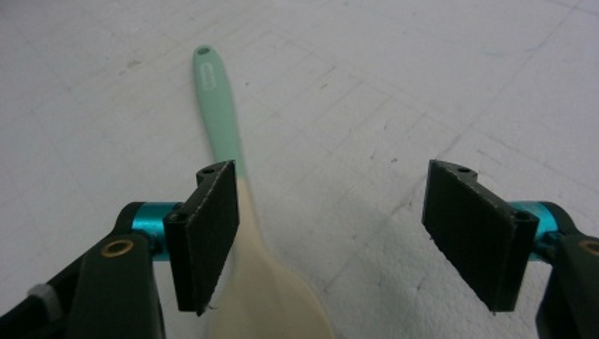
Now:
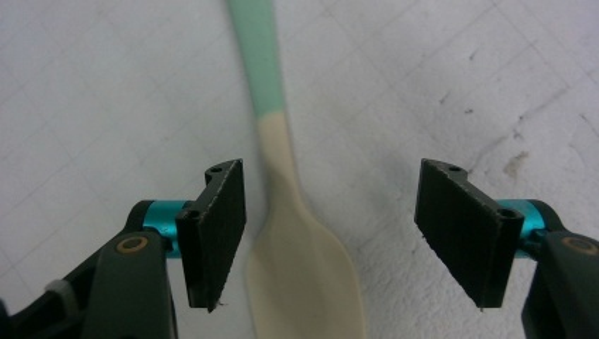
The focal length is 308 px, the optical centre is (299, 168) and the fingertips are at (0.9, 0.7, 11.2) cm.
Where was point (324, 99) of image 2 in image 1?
[278, 168]
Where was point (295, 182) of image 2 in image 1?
[257, 235]
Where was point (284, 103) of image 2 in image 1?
[246, 175]
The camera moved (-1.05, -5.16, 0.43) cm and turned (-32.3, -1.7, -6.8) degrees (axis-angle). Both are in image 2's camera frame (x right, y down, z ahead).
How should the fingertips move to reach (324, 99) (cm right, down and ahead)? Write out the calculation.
Same point in image 1: (278, 168)
Lens distortion: small
With the camera's turn undone = (278, 168) rotated by (32.3, 1.7, 6.8) degrees = (296, -29)
Shift in y = -29 - 99 = -128 px
Pixels from centre = -29 - 168 = -197 px
Depth = (focal length × move down - pixels from centre × move ahead) / shift = (308 × (-5.16) - (-197) × 0.43) / (-128) = (-1589.28 - (-84.71)) / (-128) = -1504.57 / (-128) = 11.8 cm
Right of the camera = (x - centre x) × depth / focal length = (324 - 299) × 11.8 / 308 = 1.0 cm
Down from the camera = (y - centre y) × depth / focal length = (99 - 168) × 11.8 / 308 = -2.6 cm
Offset = (right, down, depth) - fingertips = (1.0, -2.6, 11.8) - (0.9, 0.7, 11.2) = (0.1, -3.3, 0.6) cm
Is that point where the fingertips would close? no
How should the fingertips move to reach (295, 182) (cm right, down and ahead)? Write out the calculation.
Same point in image 1: (257, 235)
Lens distortion: small
With the camera's turn undone = (257, 235) rotated by (32.3, 1.7, 6.8) degrees = (268, 51)
Shift in y = 51 - 182 = -131 px
Pixels from centre = 51 - 168 = -117 px
Depth = (focal length × move down - pixels from centre × move ahead) / shift = (308 × (-5.16) - (-117) × 0.43) / (-131) = (-1589.28 - (-50.31)) / (-131) = -1538.97 / (-131) = 11.7 cm
Right of the camera = (x - centre x) × depth / focal length = (295 - 299) × 11.7 / 308 = -0.2 cm
Down from the camera = (y - centre y) × depth / focal length = (182 - 168) × 11.7 / 308 = 0.5 cm
Offset = (right, down, depth) - fingertips = (-0.2, 0.5, 11.7) - (0.9, 0.7, 11.2) = (-1.1, -0.2, 0.5) cm
Is that point where the fingertips would close? maybe
